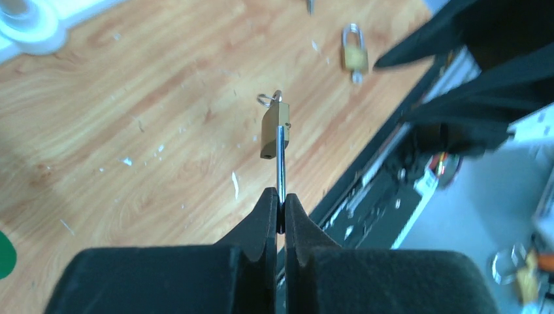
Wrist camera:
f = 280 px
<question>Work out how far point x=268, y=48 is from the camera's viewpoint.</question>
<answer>About 43.3cm.</answer>
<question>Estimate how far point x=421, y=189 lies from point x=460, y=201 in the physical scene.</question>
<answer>About 10.7cm.</answer>
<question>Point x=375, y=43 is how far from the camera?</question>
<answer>About 51.7cm.</answer>
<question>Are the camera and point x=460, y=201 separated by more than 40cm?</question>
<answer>Yes.</answer>
